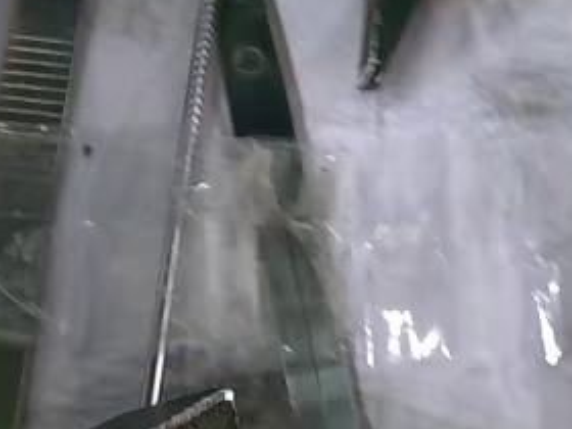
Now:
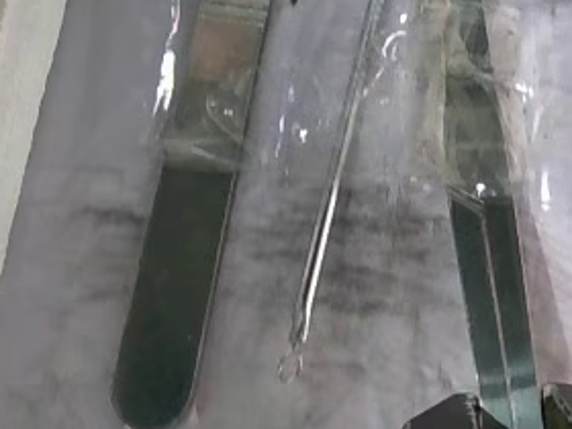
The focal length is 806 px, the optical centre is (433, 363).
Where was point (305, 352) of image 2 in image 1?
out of view
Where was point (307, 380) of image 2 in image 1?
out of view
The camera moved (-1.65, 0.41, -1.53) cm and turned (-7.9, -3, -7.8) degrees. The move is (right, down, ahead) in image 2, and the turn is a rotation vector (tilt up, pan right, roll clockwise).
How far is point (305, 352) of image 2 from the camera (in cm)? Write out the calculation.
Match in image 1: out of view, so can't triangulate
Estimated depth ≈ 11.2 cm
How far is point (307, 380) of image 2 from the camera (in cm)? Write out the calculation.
Match in image 1: out of view, so can't triangulate
Estimated depth ≈ 11.1 cm
